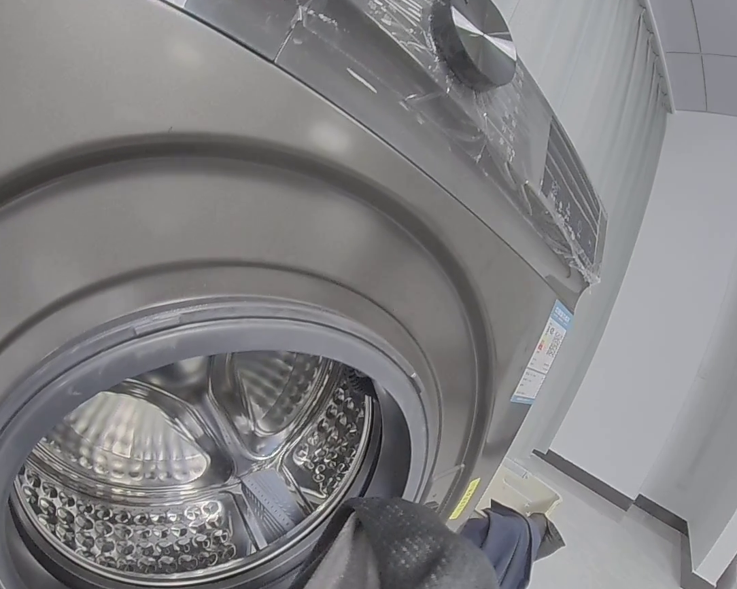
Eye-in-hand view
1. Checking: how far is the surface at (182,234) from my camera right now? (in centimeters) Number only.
13.5
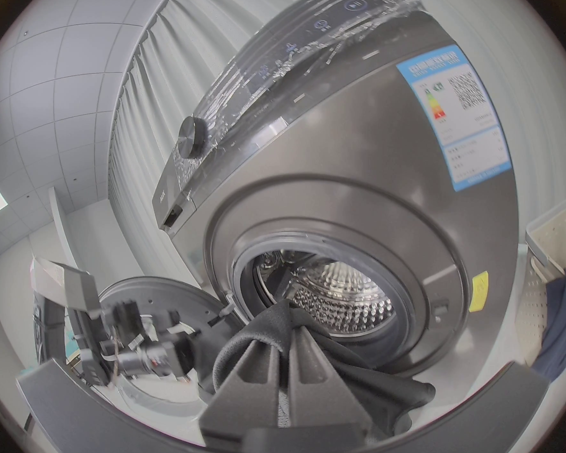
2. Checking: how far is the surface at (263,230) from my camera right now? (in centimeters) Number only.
22.5
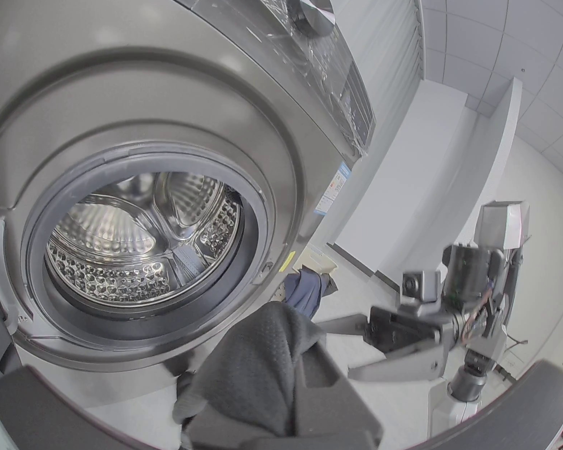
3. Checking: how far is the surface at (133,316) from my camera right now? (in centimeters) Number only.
25.8
